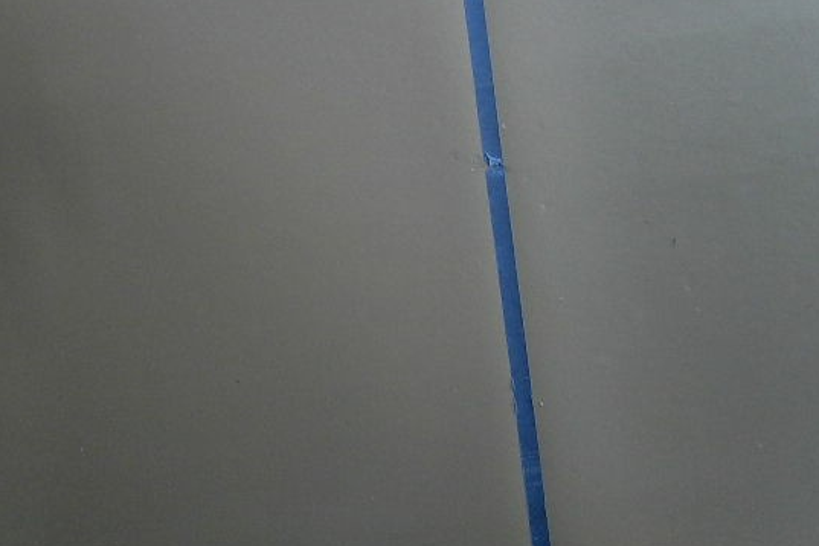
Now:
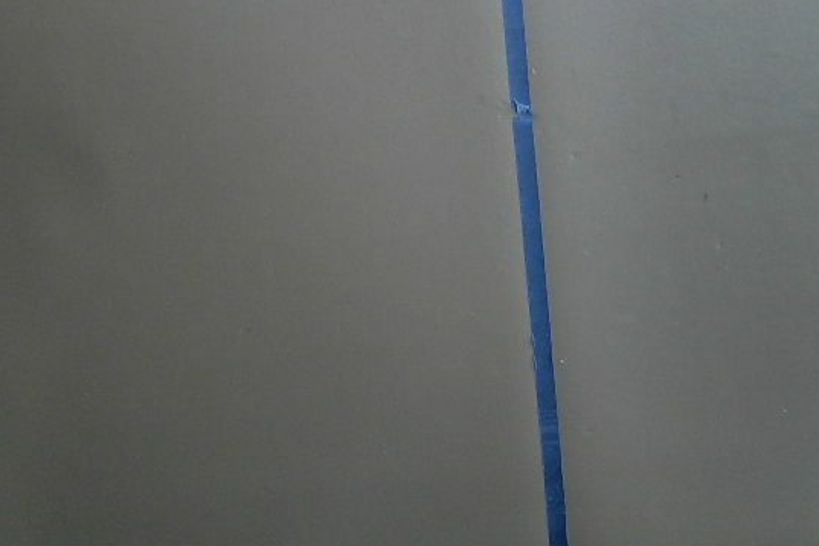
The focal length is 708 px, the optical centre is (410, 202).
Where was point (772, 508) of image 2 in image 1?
[752, 541]
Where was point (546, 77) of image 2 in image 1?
[516, 131]
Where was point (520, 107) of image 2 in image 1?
[493, 160]
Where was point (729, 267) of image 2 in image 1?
[699, 308]
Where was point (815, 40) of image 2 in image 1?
[771, 88]
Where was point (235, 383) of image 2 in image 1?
[226, 434]
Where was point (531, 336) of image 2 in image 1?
[511, 380]
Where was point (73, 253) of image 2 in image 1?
[67, 313]
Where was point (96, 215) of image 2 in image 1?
[88, 276]
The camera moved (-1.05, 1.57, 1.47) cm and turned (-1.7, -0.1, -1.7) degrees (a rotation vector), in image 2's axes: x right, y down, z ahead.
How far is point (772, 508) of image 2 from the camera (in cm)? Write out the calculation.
In image 1: (752, 541)
Lens distortion: small
Corrected for the turn = (752, 541) rotated by (1.7, 0.1, 1.7) degrees = (739, 526)
Shift in x = 739 - 772 = -33 px
Pixels from centre = 739 - 410 = 329 px
Depth = (focal length * move right - pixels from centre * move ahead) / shift = (708 * (-1.05) - 329 * 1.47) / (-33) = (-743.4 - 483.63) / (-33) = -1227.03 / (-33) = 37.2 cm
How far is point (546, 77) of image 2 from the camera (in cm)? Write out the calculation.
In image 1: (516, 131)
Lens distortion: small
Corrected for the turn = (516, 131) rotated by (1.7, 0.1, 1.7) degrees = (520, 113)
Shift in y = 113 - 77 = 36 px
Pixels from centre = 113 - 202 = -89 px
Depth = (focal length * move down - pixels from centre * move ahead) / shift = (708 * 1.57 - (-89) * 1.47) / 36 = (1111.56 - (-130.83)) / 36 = 1242.39 / 36 = 34.5 cm
